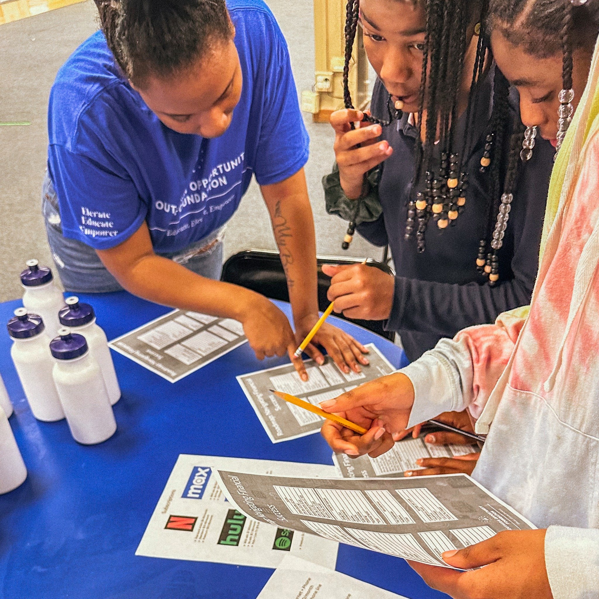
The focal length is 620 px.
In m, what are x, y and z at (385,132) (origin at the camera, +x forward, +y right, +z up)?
(1.33, 0.18, 0.36)

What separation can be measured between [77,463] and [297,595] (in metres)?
0.48

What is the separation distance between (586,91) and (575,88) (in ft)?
0.60

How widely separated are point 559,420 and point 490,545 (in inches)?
6.6

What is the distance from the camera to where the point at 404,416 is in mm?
972

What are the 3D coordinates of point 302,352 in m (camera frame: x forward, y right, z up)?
(1.41, 0.01, -0.12)

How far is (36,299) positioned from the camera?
133 cm

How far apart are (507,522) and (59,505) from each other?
707 mm

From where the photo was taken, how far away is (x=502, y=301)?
1182mm

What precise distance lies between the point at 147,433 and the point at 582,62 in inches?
36.7

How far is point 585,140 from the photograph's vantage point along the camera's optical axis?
0.67 m

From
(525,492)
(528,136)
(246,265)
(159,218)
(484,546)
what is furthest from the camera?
(246,265)

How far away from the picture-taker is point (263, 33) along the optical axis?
1331 mm

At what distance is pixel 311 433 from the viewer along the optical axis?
1151 millimetres

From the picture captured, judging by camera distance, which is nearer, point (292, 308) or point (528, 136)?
point (528, 136)

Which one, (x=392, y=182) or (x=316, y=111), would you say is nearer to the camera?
(x=392, y=182)

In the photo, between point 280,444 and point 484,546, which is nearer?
point 484,546

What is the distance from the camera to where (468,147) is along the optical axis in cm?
115

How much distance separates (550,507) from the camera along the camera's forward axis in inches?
30.0

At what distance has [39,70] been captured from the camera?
16.1 feet

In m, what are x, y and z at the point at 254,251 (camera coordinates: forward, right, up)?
(1.98, -0.14, 0.15)

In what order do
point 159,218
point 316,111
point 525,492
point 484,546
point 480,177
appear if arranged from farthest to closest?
point 316,111, point 159,218, point 480,177, point 525,492, point 484,546

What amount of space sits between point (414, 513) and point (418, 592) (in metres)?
0.16
